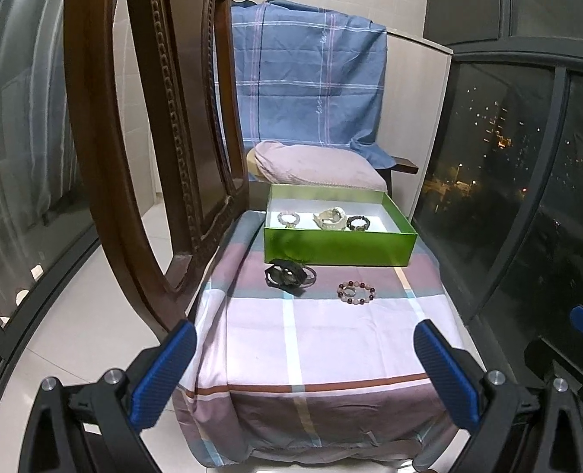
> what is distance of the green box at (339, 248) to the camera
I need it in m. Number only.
0.452
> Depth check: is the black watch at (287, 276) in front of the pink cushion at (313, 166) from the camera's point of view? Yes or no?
yes
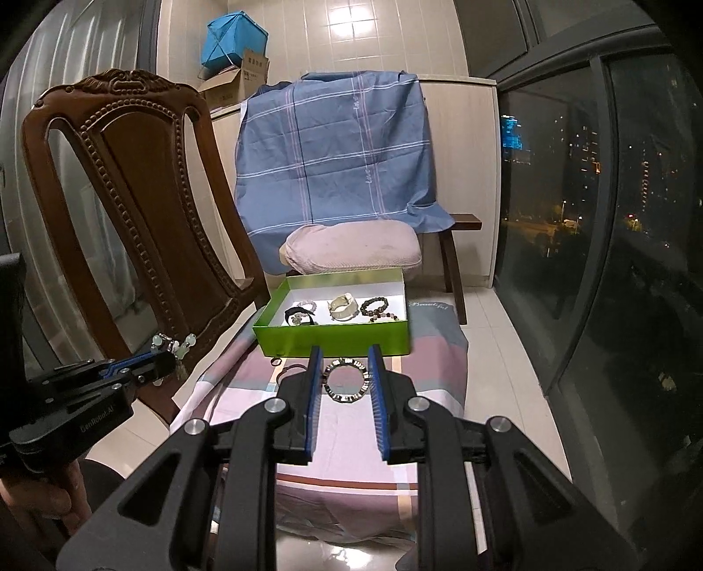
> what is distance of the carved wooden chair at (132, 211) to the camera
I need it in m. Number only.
0.302
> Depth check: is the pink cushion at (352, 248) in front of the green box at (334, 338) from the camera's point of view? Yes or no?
no
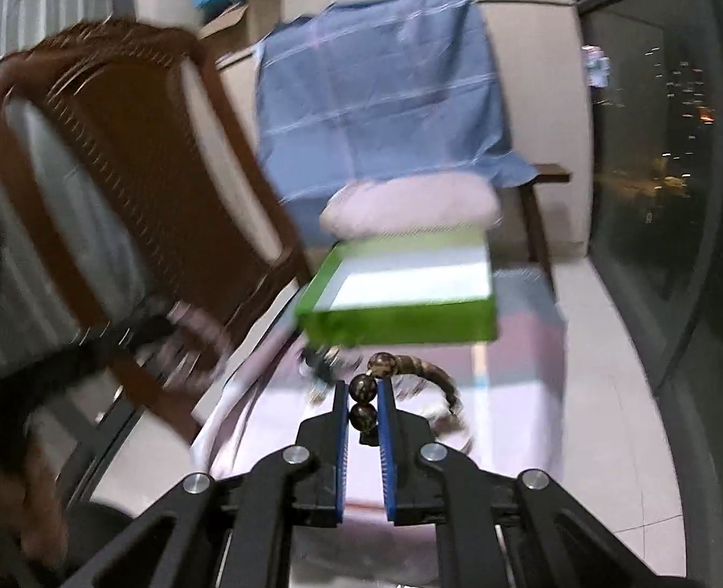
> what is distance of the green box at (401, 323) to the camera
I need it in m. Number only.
0.423
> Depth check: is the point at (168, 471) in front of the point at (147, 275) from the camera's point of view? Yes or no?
no
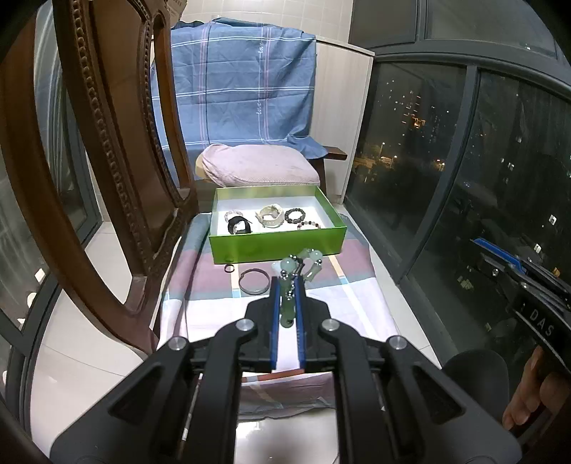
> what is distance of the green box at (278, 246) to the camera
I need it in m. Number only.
0.429
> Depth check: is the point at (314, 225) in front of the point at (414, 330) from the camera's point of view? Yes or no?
yes
